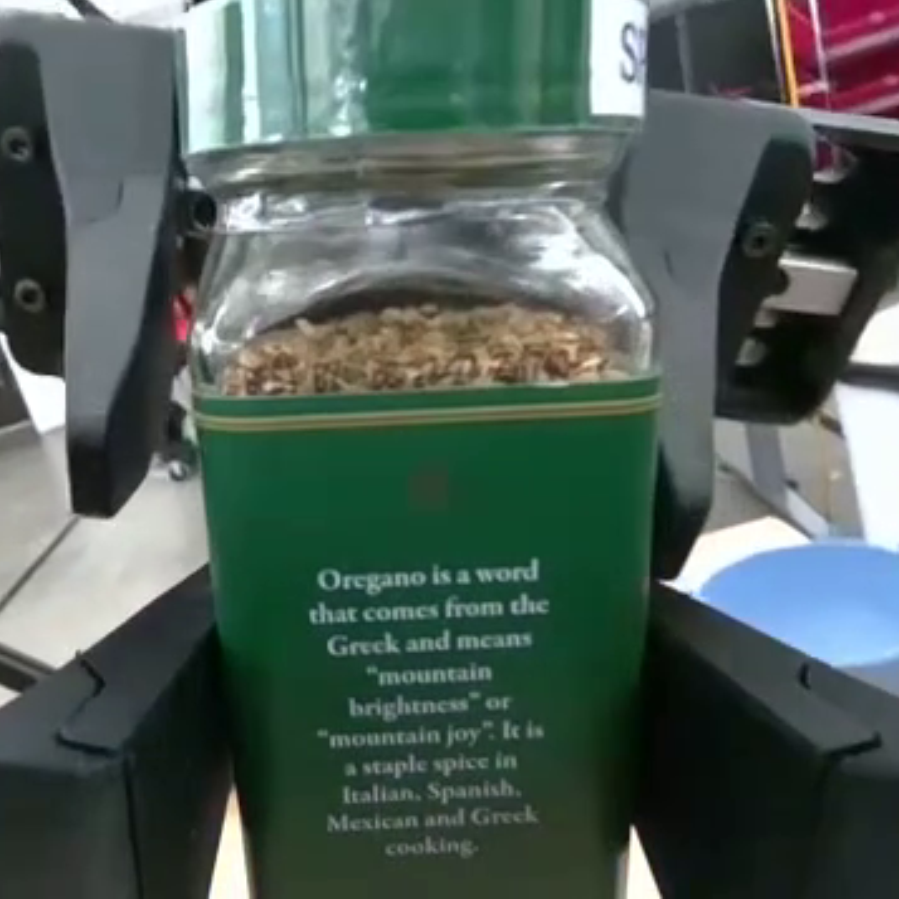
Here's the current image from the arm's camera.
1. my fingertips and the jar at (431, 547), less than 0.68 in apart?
No.
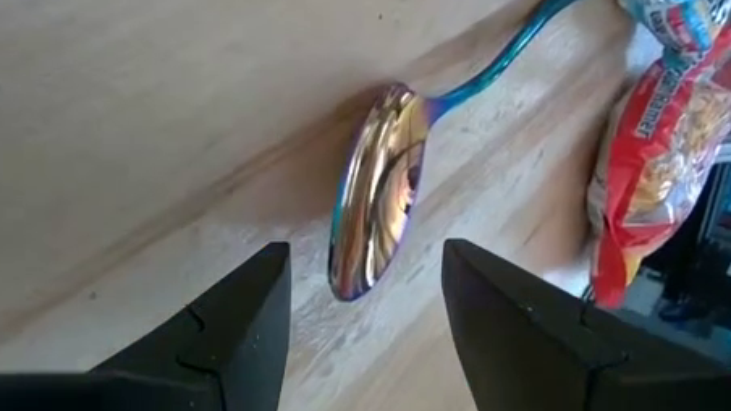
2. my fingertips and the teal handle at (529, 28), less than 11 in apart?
Yes.
